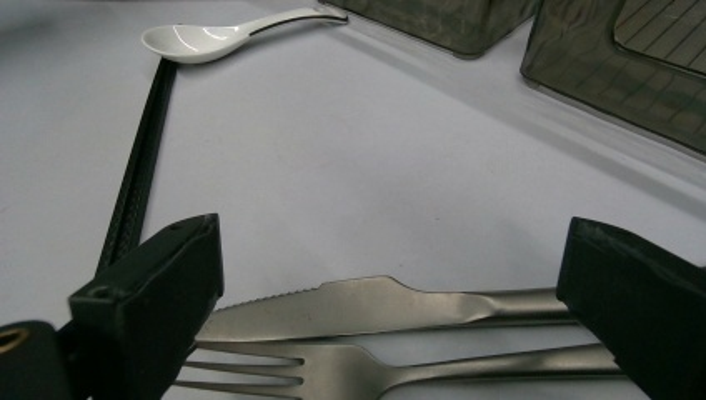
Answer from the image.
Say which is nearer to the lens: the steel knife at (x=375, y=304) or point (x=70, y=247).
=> The steel knife at (x=375, y=304)
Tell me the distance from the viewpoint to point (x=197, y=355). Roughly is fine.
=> 124 millimetres
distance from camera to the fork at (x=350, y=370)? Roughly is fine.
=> 114 millimetres
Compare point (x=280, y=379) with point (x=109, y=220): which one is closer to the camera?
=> Point (x=280, y=379)
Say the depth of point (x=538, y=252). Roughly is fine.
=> 132 millimetres
